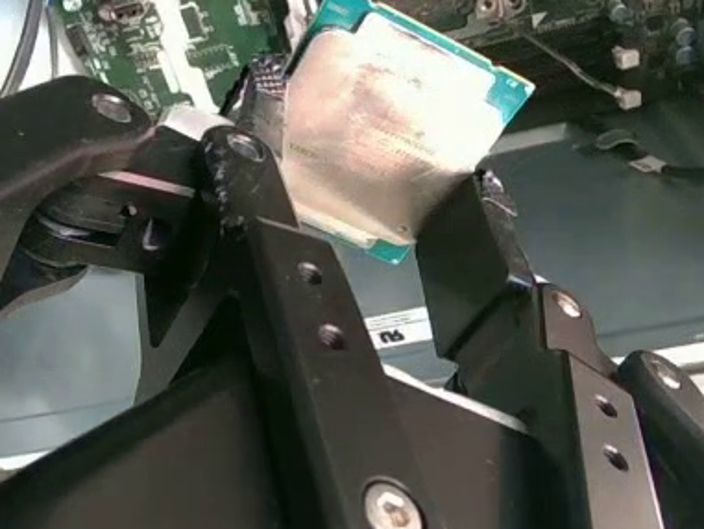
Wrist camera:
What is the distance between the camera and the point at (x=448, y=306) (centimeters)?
About 13.8 cm from the camera.
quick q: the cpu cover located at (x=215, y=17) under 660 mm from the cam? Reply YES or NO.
YES.
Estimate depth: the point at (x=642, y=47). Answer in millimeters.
It's 306 mm away.
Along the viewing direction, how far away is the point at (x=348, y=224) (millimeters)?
About 154 mm from the camera.
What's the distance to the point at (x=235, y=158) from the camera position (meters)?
Roughly 0.109 m.
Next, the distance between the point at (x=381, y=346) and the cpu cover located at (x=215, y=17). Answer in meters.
Just about 0.155 m.
